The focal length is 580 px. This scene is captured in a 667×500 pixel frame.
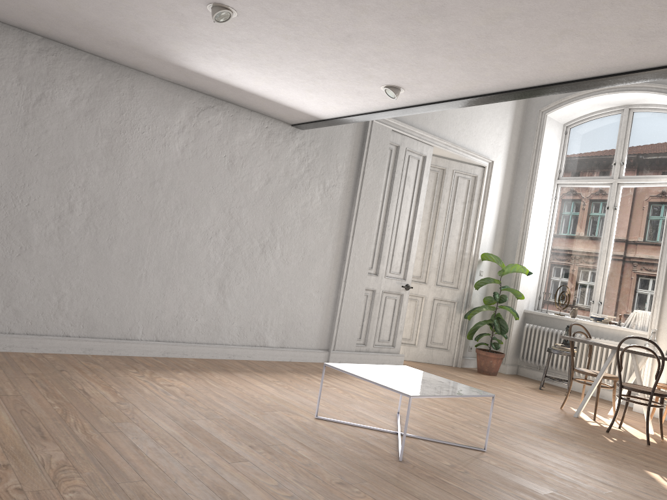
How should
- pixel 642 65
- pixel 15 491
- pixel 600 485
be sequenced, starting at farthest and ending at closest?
pixel 600 485, pixel 642 65, pixel 15 491

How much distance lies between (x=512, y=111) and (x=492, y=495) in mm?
6457

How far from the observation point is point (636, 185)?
25.0 ft

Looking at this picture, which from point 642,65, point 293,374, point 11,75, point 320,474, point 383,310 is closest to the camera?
point 320,474

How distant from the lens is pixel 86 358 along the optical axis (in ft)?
15.6

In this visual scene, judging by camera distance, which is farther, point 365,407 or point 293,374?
point 293,374

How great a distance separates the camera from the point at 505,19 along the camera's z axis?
116 inches

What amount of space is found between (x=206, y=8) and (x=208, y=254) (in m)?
2.59

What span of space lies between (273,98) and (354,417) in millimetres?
2809

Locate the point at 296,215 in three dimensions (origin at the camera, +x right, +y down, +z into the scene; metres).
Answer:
(-0.39, -0.42, 6.13)

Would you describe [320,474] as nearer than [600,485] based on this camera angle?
Yes

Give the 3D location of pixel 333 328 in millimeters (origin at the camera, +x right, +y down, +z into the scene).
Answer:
(4, 832, 6541)

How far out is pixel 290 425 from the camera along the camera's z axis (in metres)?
3.79

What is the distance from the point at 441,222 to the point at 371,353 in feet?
7.06

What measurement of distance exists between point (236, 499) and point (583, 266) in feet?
22.4

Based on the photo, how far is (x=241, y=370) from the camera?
17.4 feet

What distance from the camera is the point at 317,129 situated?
6.21m

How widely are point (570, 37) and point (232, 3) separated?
1.87m

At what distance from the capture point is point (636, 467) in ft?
13.8

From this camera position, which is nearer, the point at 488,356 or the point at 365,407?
the point at 365,407

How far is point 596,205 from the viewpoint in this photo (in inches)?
316

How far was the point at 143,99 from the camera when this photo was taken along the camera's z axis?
502 centimetres

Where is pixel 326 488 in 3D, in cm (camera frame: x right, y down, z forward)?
(-4, 114, 281)
